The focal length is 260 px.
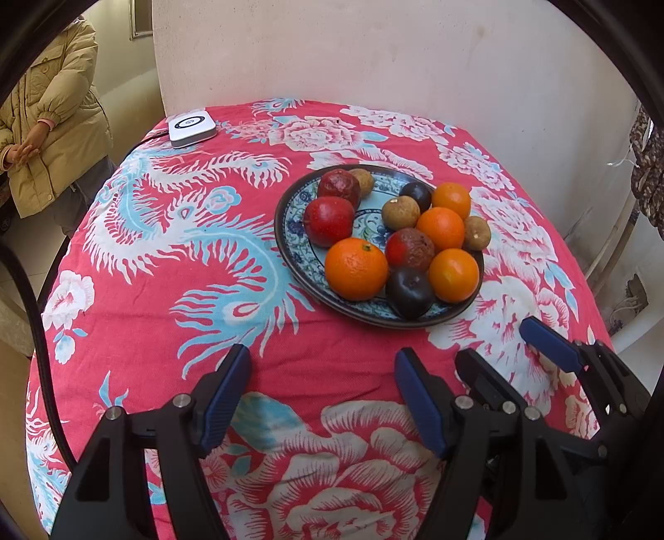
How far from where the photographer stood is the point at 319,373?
0.396 ft

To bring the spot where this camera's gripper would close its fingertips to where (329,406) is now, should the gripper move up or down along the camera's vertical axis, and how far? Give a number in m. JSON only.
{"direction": "down", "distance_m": 0.023}

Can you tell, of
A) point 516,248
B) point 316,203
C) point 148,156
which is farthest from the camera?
point 148,156

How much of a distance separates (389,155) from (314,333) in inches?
8.87

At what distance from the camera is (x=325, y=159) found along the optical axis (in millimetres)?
232

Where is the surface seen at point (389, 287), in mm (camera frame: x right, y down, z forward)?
(36, 2, 127)

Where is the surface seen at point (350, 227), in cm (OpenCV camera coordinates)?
(1.7, -3.3, 14.4)

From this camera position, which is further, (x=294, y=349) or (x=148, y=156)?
(x=148, y=156)

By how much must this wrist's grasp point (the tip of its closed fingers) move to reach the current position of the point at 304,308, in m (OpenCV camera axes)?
(-0.008, -0.021, 0.009)

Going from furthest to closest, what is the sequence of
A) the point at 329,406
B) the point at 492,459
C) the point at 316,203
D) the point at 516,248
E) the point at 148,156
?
the point at 148,156, the point at 516,248, the point at 316,203, the point at 329,406, the point at 492,459

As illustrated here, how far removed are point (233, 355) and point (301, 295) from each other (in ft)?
0.18

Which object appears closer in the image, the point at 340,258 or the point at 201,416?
the point at 201,416

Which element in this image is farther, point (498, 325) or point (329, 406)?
point (498, 325)

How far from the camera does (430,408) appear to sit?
74mm

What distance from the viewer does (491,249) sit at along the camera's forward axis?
18.1 cm

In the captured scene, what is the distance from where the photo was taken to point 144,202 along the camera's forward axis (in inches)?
7.16

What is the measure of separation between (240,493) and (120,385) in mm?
87

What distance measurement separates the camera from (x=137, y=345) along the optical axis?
0.12 meters

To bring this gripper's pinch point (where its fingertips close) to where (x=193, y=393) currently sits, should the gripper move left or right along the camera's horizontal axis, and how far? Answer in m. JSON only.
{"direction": "left", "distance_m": 0.046}

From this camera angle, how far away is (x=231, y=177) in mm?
204

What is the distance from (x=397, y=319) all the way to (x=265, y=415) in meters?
0.08

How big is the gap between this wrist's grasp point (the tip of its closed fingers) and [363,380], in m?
0.03

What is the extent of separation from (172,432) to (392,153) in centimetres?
31.0

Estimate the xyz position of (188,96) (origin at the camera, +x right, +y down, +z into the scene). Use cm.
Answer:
(-21.1, -30.1, 28.3)

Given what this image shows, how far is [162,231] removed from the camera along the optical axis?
16.5 cm

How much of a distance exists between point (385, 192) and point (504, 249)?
0.12m

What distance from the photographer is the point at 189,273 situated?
5.75 inches
